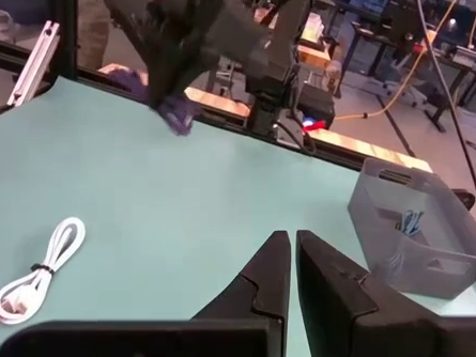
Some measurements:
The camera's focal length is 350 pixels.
The grey bin at pixel (431, 263): how wide in centimetres? Answer: 21.2 cm
How far into the scene is the grey bin at pixel (431, 263), counting from the camera in centimetres? Answer: 39.5 cm
